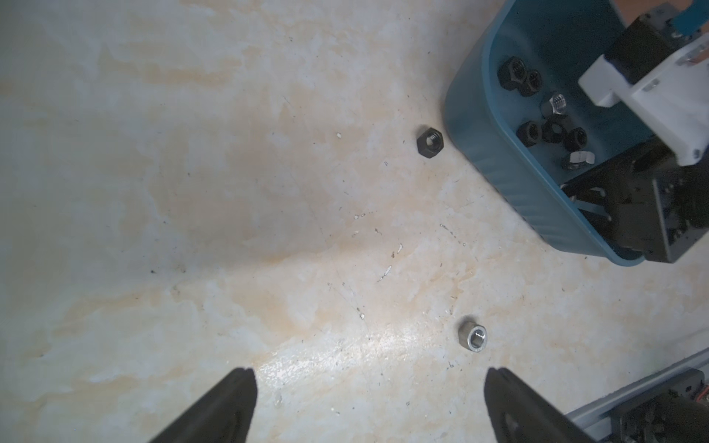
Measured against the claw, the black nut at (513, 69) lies right.
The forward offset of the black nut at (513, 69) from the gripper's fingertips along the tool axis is 22.8cm.
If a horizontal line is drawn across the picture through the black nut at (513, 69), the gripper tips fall below it.
